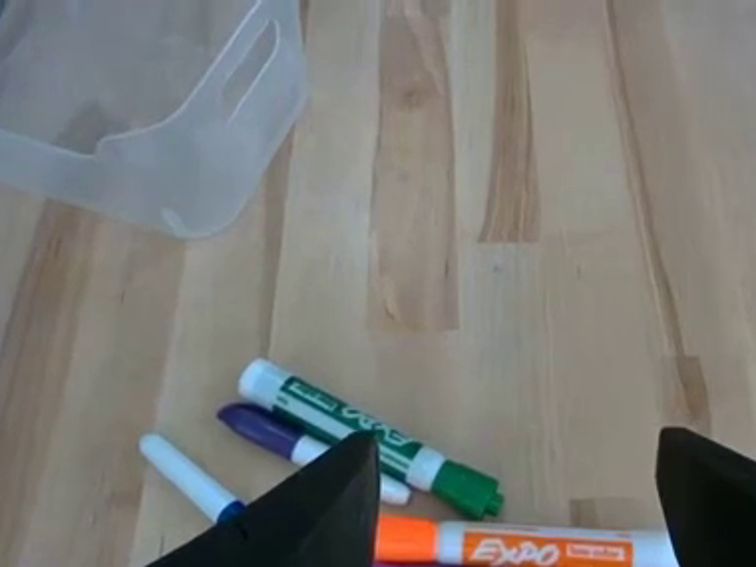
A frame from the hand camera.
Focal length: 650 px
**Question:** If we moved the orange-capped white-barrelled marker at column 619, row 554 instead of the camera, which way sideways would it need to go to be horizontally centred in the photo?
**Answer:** Left

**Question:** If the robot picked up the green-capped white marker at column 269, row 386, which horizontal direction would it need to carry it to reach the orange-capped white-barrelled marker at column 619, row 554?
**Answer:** Right

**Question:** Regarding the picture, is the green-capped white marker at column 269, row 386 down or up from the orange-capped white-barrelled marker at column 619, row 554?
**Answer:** Up

